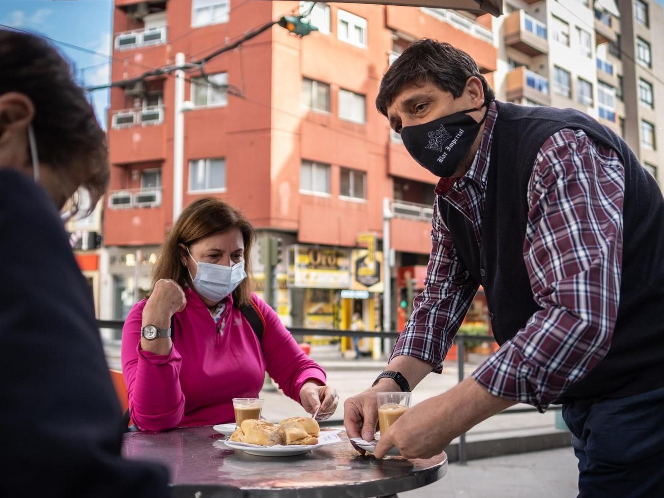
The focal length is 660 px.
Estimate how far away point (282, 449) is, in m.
1.705
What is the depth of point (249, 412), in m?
2.066
